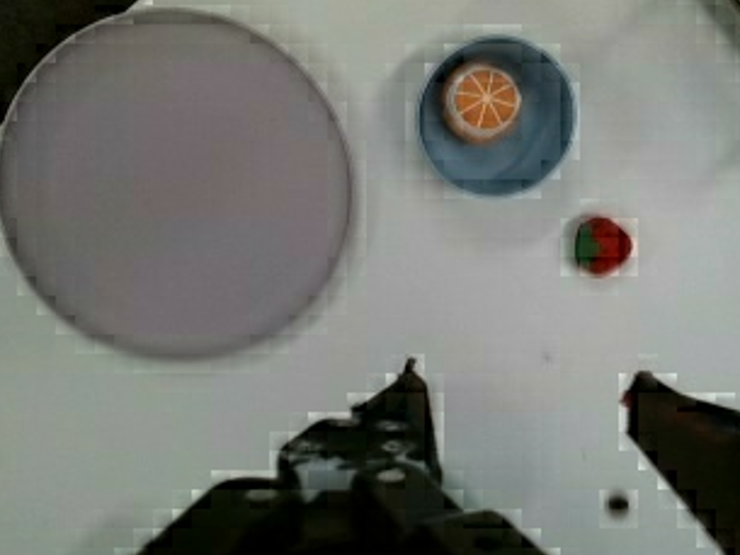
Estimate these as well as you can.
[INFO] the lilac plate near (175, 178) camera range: 20.3 in.
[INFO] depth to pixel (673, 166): 21.1 in.
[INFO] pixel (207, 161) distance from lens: 20.3 in.
